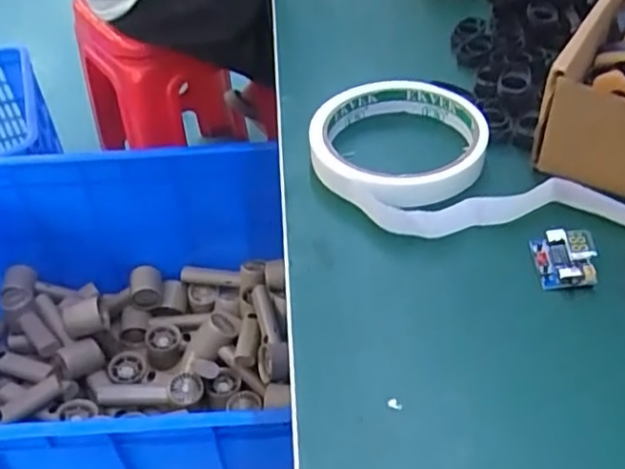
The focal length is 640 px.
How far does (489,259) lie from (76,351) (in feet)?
2.728

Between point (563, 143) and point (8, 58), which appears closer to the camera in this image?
point (563, 143)

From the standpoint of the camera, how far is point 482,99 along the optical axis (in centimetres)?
36.6

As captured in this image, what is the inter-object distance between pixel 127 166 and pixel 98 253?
211 millimetres

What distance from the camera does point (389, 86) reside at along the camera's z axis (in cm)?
37.2

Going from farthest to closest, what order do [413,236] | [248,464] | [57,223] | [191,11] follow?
1. [57,223]
2. [191,11]
3. [248,464]
4. [413,236]

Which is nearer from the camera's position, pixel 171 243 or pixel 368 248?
pixel 368 248

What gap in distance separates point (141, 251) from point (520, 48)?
843 millimetres

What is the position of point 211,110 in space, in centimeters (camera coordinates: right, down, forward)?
(-21.7, -26.9, 139.5)

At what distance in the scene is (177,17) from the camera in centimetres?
93.9

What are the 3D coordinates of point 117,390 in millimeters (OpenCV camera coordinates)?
(-288, 230, 956)

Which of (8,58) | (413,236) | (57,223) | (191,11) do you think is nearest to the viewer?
(413,236)

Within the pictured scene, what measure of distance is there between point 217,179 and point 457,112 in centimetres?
68.6

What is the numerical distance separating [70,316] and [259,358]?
0.983 ft

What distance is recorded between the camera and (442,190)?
1.017 feet

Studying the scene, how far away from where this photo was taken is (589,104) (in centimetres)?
29.2

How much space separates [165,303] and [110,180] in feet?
0.775

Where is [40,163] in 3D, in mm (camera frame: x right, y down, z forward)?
(-406, -106, 963)

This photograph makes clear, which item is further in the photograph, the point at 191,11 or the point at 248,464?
the point at 191,11

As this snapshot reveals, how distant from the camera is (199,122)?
147.3 centimetres

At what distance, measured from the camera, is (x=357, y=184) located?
310mm

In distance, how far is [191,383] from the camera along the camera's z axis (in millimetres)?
968

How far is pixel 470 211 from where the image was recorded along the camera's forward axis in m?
0.298
